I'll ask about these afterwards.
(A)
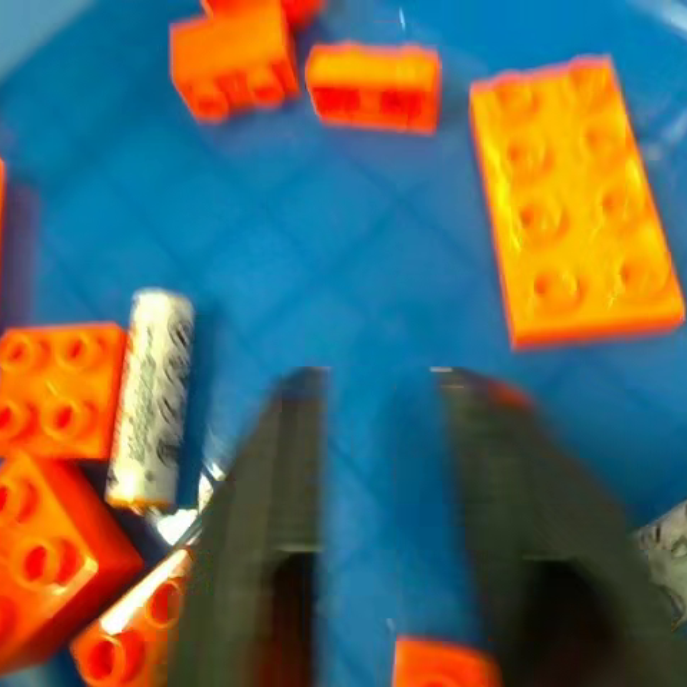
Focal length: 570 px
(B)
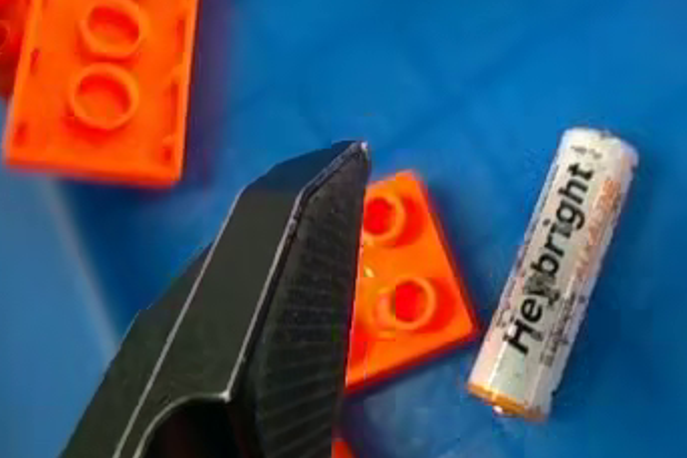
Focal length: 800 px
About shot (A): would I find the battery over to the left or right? Left
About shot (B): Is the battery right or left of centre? Right
